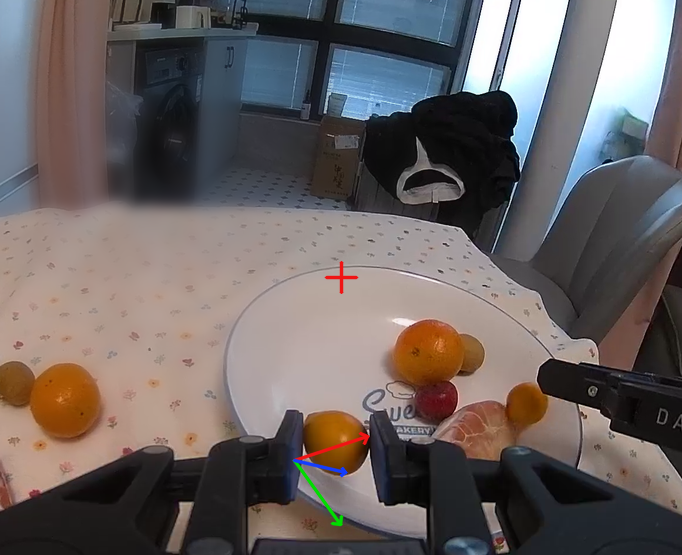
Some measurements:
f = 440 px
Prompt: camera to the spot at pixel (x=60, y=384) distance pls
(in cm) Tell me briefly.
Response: Roughly 18.3cm.

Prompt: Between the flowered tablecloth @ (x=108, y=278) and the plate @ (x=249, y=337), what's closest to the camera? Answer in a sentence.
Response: The plate is nearer the lens.

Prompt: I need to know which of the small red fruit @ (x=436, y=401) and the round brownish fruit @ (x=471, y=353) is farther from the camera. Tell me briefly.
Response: The round brownish fruit, I'd say.

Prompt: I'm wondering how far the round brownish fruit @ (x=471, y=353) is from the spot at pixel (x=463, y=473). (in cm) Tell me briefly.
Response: Roughly 20.3cm in a straight line.

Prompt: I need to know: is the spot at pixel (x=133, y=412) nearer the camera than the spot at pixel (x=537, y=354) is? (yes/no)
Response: Yes.

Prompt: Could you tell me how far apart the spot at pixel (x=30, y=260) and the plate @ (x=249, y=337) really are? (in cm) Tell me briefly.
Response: roughly 23.5cm

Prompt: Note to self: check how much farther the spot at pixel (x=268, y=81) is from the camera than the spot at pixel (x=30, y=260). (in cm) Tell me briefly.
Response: Estimated 227.1cm.

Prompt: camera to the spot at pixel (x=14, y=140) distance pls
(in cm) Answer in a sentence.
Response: It's about 80.8cm away.

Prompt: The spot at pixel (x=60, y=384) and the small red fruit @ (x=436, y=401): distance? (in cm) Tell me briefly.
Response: Looks like 20.4cm.

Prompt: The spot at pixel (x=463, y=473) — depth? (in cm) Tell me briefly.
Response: Roughly 8.2cm from the viewpoint.

